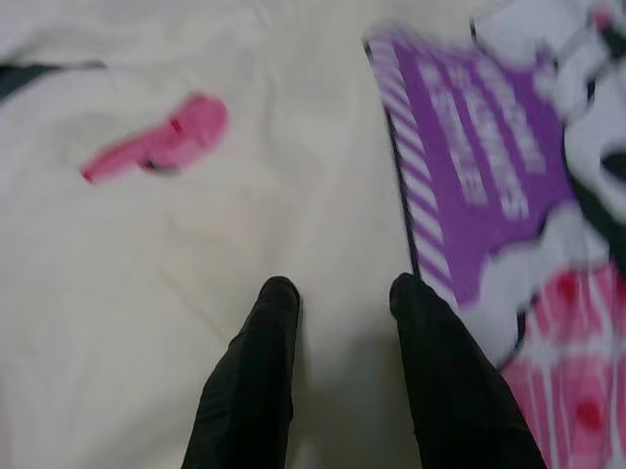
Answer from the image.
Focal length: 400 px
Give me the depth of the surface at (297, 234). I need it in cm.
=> I'd say 13.2 centimeters.
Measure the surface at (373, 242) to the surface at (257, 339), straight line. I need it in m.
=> Estimated: 0.055 meters.
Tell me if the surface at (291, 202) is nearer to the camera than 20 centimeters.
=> Yes.
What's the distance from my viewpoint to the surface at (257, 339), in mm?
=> Approximately 78 millimeters.
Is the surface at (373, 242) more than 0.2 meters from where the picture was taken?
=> No.
